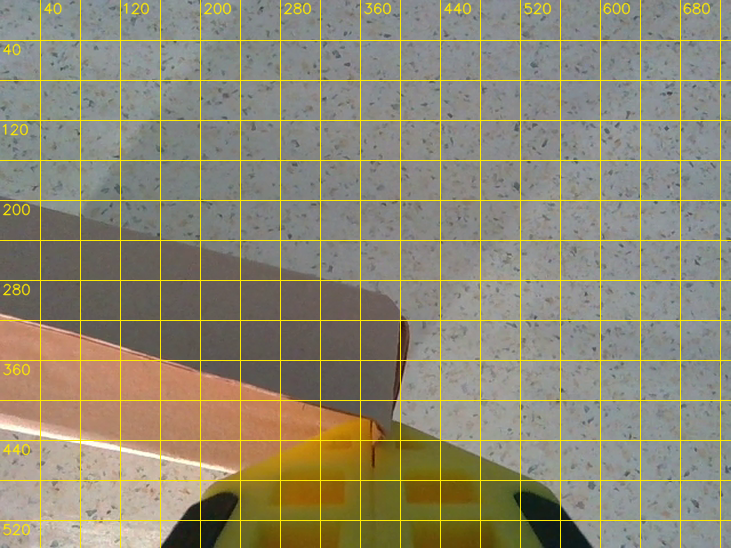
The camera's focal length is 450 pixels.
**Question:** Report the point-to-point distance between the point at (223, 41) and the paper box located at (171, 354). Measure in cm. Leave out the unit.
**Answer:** 19.3

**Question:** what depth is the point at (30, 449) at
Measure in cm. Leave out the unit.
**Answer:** 18.8

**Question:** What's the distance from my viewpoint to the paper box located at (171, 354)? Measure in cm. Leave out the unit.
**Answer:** 8.5

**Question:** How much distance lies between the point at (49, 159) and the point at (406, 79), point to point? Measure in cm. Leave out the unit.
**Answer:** 17.4

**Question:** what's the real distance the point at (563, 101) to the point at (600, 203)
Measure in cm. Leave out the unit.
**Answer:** 5.7

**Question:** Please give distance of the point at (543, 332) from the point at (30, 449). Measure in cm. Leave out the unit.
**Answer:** 23.2

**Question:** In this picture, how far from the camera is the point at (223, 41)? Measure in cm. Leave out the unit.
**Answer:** 22.1

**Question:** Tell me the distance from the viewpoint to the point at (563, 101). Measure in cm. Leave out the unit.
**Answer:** 23.0

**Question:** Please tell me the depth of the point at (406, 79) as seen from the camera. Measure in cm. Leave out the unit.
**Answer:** 22.5

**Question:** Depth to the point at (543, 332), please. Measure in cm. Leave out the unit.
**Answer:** 21.2

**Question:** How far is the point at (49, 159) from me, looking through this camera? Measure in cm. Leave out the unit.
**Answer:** 20.6

